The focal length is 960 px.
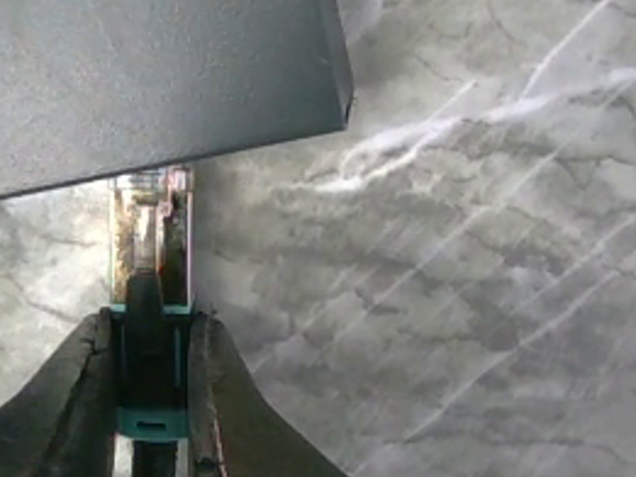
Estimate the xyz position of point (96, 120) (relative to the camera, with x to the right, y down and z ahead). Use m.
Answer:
(-0.027, -0.014, 0.114)

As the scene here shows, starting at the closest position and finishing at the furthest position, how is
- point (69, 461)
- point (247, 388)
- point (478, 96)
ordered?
point (69, 461)
point (247, 388)
point (478, 96)

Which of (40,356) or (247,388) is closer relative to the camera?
(247,388)

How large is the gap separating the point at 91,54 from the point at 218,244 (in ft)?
0.140

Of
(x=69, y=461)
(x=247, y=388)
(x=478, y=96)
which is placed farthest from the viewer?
(x=478, y=96)

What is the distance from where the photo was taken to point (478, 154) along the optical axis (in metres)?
0.138

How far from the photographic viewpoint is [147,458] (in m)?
0.142

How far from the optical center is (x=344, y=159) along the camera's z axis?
0.139 m

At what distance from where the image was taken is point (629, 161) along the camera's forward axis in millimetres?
137

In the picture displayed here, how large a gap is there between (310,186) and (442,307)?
27 millimetres

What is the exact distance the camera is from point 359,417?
6.03 inches

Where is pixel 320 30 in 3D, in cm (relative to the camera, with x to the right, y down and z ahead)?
(0.0, -2.3, 10.9)

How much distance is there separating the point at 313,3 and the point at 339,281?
0.050 meters

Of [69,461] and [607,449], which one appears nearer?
[69,461]

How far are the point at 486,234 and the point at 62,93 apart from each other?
0.064 m

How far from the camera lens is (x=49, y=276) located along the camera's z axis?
5.87 inches

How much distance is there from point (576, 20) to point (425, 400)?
6.0 centimetres

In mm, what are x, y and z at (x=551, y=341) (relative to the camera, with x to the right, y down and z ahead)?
(34, 15, 146)

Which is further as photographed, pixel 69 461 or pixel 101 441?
pixel 101 441

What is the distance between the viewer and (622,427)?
0.150 m

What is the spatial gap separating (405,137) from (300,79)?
0.031 meters

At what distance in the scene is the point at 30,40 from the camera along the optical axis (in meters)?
0.111

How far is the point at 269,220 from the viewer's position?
14.3 cm
